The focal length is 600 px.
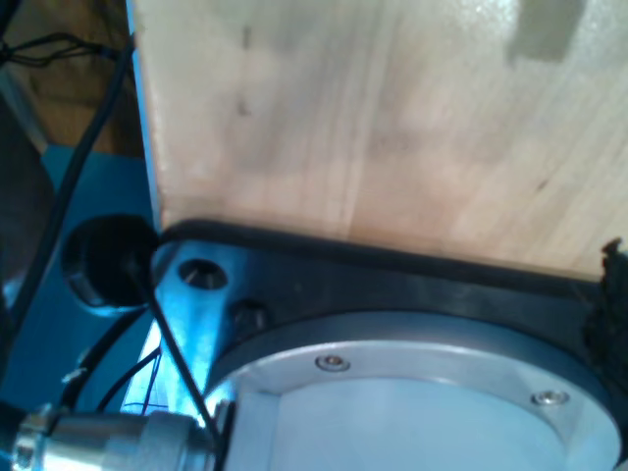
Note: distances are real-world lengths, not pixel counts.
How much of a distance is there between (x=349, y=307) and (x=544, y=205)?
49 millimetres

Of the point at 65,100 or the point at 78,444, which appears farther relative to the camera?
the point at 65,100

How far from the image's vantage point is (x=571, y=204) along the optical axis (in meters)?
0.121

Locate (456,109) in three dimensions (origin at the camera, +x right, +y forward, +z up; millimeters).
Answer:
(26, 107, 23)

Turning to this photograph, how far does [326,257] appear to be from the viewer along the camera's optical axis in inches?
5.23

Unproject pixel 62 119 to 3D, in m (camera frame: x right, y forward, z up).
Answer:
(-0.506, 1.223, 0.244)

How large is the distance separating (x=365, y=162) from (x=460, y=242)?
0.101 ft

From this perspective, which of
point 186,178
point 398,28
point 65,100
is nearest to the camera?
point 398,28

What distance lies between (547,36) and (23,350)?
3.170ft

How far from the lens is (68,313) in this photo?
0.968 m

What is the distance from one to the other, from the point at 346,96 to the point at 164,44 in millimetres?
33

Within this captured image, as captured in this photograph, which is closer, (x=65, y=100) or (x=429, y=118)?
(x=429, y=118)

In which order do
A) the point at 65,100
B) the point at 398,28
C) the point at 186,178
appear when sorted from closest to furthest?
1. the point at 398,28
2. the point at 186,178
3. the point at 65,100

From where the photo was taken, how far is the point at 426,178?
0.119 meters

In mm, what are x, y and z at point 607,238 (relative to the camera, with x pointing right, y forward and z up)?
(62, 126, 0)

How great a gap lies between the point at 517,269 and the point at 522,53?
5.5cm

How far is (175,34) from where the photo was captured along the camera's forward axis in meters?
0.101

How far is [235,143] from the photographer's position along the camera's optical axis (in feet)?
0.384

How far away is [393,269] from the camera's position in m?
0.133

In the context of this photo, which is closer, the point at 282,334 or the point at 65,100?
the point at 282,334

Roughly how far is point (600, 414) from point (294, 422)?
0.247ft

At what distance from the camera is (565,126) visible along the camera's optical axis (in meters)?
0.107

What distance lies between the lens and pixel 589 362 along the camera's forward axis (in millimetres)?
145
